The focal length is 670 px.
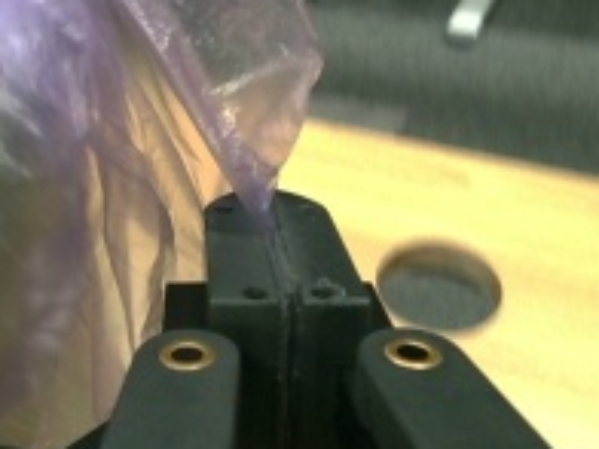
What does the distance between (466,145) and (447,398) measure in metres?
1.309

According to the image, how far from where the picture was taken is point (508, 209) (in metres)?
0.315

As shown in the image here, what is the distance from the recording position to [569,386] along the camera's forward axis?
25.5cm

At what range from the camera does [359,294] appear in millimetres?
82

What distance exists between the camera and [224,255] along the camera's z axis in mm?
91

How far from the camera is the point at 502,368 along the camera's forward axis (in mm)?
260

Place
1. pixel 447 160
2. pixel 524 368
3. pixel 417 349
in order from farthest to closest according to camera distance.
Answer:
pixel 447 160, pixel 524 368, pixel 417 349

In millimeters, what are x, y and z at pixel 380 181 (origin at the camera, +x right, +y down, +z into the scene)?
(38, -21, 330)

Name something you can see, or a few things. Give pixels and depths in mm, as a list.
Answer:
- tabletop (441, 285): 297 mm

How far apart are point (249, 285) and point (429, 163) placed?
0.266 m

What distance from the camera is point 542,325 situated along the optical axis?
27.3cm

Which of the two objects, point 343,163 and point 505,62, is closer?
point 343,163

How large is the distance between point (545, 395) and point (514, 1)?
160.2 centimetres

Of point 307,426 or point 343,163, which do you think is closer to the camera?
point 307,426

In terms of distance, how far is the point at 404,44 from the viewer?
61.83 inches

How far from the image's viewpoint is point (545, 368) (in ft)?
0.852

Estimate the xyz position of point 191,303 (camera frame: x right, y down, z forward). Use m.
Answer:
(-0.014, 0.010, 0.087)

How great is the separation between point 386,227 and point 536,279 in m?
0.064
